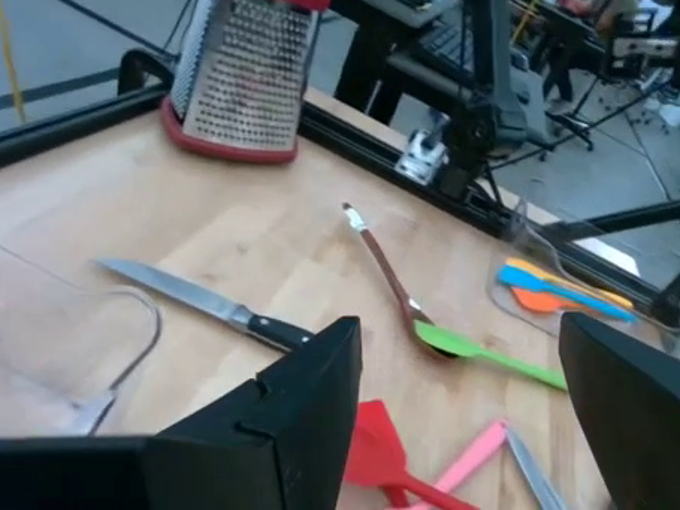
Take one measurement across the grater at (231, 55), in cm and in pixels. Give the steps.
True span ≈ 12.9 cm
Opposite edges: (182, 45), (307, 71)
Span in pixels = √((307 - 182)² + (71 - 45)²) = 128 px
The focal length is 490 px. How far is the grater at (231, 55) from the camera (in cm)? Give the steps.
Depth = focal length × true span / span in pixels = 490 × 12.9 / 128 = 49.4 cm
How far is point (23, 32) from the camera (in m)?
2.20
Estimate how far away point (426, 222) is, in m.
0.64
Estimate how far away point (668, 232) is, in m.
3.71
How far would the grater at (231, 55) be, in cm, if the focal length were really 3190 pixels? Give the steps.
Depth = focal length × true span / span in pixels = 3190 × 12.9 / 128 = 321.5 cm
